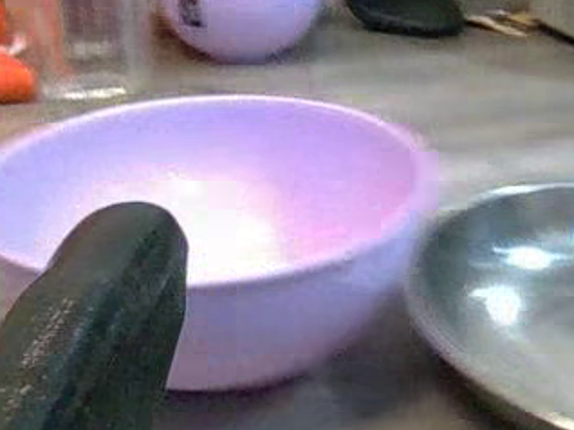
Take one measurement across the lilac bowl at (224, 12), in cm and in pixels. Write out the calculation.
Actual span ≈ 12.0 cm
Opposite edges: (163, 12), (320, 12)
Span in pixels = 320 − 163 = 157 px
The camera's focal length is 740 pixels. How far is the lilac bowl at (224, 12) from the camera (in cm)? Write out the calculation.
Distance from the camera = focal length × actual span ÷ span in pixels = 740 × 12.0 ÷ 157 = 56.6 cm
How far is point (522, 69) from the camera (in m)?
0.565
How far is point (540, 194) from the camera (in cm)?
28.6
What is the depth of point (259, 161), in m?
0.285
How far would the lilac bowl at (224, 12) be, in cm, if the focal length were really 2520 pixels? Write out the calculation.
Distance from the camera = focal length × actual span ÷ span in pixels = 2520 × 12.0 ÷ 157 = 192.6 cm
